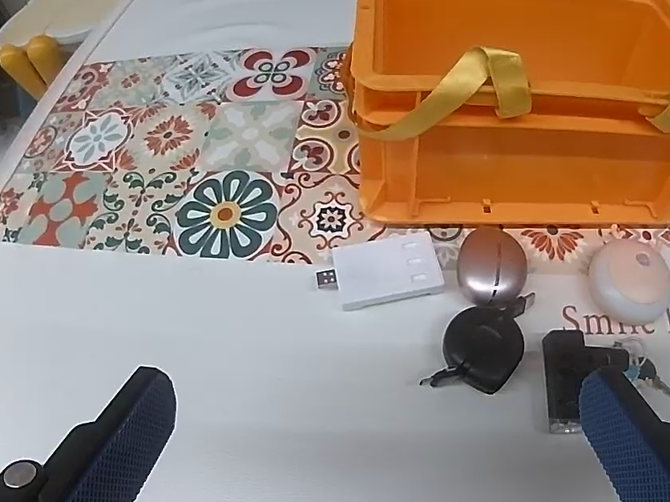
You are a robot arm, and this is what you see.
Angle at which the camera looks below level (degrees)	57
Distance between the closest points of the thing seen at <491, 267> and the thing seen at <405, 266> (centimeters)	1.2
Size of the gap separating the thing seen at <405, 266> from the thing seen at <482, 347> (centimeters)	2.9
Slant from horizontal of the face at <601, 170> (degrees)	89
